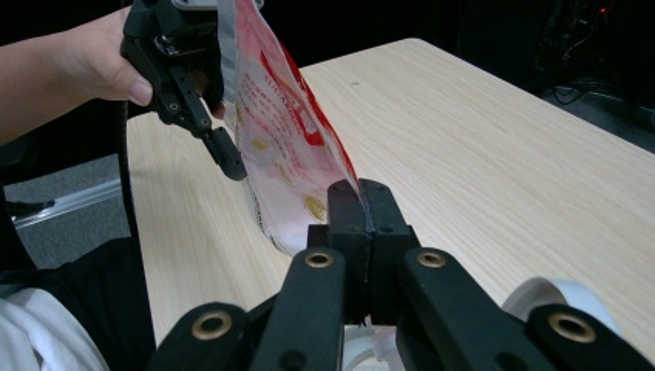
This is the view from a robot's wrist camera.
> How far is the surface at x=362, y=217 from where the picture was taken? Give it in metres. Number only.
0.088
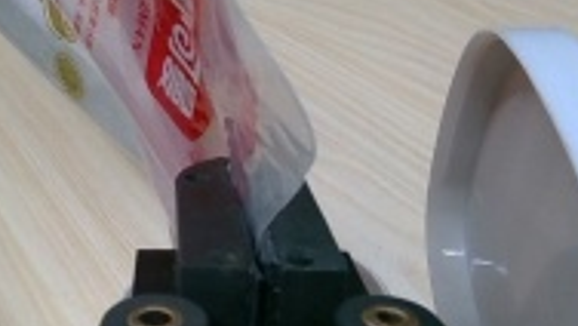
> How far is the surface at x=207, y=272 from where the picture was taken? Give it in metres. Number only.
0.081
